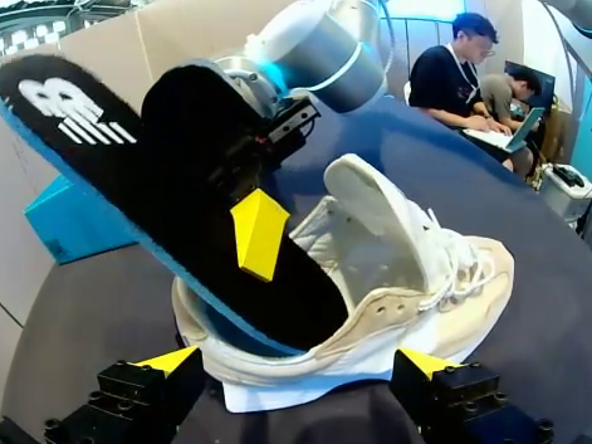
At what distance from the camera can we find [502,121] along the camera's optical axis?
1311mm

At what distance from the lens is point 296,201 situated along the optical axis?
39.7 cm

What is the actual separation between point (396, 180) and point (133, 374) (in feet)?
1.398

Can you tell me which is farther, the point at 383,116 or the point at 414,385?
the point at 383,116

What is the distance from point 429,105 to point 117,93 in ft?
8.309

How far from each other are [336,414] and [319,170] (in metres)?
0.387

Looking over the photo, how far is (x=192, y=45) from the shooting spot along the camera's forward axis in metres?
1.885

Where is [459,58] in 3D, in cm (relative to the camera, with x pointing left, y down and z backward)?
(-82.2, -87.3, -98.4)

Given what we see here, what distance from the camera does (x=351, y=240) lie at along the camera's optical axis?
181 millimetres

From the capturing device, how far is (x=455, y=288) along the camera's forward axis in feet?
0.495

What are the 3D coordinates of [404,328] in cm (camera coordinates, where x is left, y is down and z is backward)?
(-6.2, 6.0, -13.4)

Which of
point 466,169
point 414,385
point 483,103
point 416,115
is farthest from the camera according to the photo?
point 483,103

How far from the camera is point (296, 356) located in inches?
4.94

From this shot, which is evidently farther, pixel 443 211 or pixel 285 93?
pixel 443 211

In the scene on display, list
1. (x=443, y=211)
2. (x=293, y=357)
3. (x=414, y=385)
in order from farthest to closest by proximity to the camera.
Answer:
(x=443, y=211) > (x=293, y=357) > (x=414, y=385)

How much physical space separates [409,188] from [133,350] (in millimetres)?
434

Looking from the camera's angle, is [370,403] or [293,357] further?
[370,403]

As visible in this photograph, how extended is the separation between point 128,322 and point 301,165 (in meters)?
0.388

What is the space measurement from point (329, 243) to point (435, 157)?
404 millimetres

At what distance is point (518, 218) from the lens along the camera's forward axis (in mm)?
299

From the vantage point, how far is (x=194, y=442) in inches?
5.85

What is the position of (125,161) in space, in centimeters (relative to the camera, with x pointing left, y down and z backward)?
(6.5, -2.5, -8.4)

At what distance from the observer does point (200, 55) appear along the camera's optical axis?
195.2 centimetres
